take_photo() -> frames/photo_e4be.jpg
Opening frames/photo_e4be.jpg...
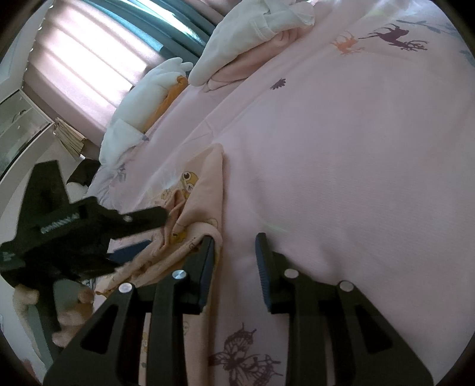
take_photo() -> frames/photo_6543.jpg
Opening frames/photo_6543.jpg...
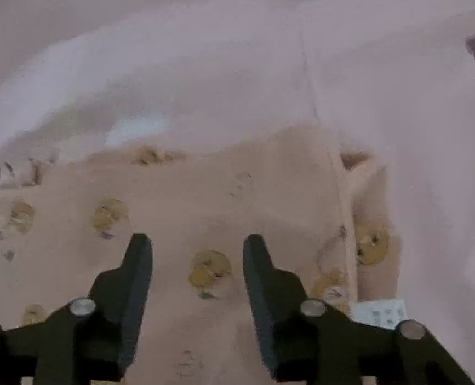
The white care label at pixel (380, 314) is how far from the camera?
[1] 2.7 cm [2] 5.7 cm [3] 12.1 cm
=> [3]
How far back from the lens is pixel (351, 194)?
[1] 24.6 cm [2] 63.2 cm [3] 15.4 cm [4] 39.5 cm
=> [3]
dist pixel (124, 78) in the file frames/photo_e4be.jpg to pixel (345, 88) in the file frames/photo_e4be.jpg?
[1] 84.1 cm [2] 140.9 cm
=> [2]
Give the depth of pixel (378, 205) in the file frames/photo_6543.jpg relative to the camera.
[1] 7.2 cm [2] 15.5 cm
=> [2]
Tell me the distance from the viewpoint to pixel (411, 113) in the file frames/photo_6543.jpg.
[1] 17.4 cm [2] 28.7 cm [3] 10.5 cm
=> [1]
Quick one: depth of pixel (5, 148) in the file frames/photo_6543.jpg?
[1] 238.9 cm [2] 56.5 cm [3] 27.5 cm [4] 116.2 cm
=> [3]
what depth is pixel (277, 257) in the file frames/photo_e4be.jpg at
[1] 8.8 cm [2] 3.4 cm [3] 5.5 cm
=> [1]
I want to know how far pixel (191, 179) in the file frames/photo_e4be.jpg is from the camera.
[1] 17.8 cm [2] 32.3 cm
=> [1]
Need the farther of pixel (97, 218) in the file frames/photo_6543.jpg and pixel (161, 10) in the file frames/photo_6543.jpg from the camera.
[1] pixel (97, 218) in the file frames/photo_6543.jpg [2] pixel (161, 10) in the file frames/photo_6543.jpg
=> [2]
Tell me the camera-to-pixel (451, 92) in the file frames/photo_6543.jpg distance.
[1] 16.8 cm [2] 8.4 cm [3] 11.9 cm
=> [1]
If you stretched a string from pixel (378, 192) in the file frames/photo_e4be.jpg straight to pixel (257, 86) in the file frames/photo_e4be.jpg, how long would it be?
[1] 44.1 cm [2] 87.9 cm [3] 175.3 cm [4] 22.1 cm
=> [4]
